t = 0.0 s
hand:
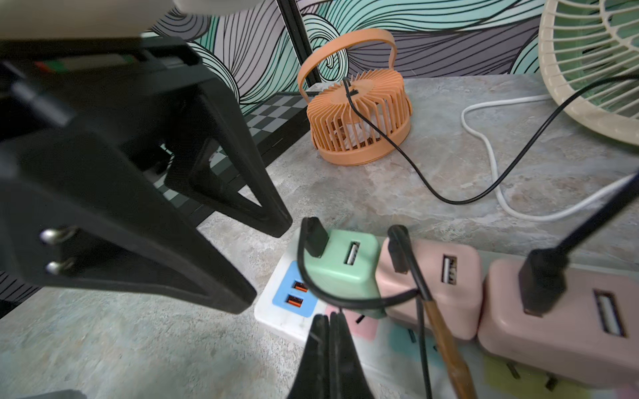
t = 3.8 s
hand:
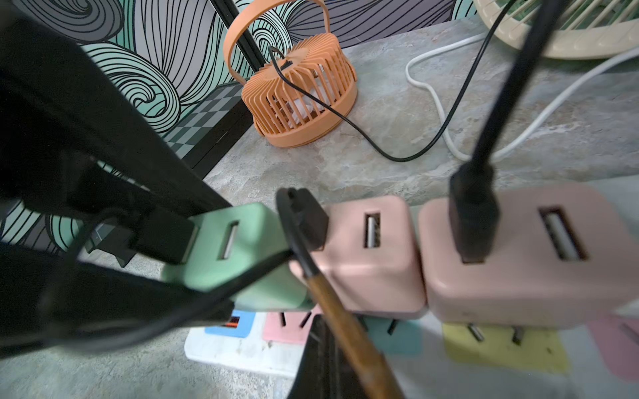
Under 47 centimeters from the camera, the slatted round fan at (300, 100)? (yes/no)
yes
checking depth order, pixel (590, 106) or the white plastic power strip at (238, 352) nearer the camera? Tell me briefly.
the white plastic power strip at (238, 352)
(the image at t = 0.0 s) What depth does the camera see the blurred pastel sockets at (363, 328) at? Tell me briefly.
Looks like 13.0 centimeters.
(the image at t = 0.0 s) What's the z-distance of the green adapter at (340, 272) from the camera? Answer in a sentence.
It's 10.9 centimeters away.
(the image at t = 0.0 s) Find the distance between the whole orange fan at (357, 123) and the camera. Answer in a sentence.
The depth is 27.6 centimeters.
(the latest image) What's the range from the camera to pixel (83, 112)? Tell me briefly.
About 6.0 centimeters from the camera.
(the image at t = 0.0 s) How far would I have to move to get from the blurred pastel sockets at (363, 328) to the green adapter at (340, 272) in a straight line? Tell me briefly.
Close to 4.5 centimeters.
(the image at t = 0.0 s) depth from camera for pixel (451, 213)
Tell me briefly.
20.4 centimeters.
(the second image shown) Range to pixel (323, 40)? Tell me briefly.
About 26.5 centimeters.
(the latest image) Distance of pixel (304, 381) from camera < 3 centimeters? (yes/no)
no
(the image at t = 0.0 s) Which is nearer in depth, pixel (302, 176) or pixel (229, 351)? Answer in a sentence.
Pixel (229, 351) is nearer.
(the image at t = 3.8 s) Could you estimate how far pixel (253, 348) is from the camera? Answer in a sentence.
I'd estimate 12.0 centimeters.
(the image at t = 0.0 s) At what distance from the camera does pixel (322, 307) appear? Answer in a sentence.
Its depth is about 15.2 centimeters.
